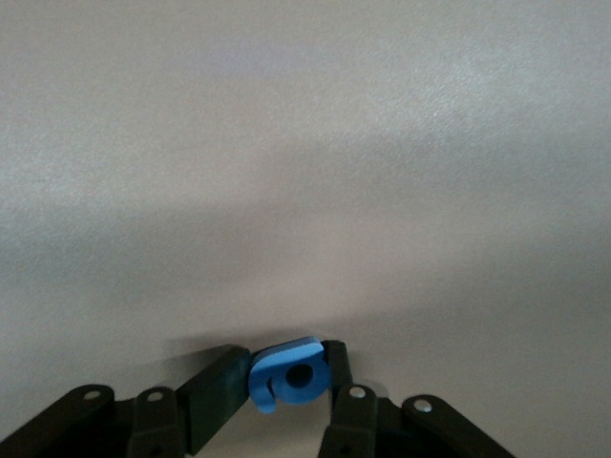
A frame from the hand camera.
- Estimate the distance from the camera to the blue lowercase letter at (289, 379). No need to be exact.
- approx. 0.15 m
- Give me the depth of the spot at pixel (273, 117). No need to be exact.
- approx. 0.14 m
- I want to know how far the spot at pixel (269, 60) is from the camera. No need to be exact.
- approx. 0.14 m
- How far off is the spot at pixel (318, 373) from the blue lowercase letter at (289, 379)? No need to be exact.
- approx. 0.01 m
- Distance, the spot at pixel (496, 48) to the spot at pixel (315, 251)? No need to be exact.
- approx. 0.11 m
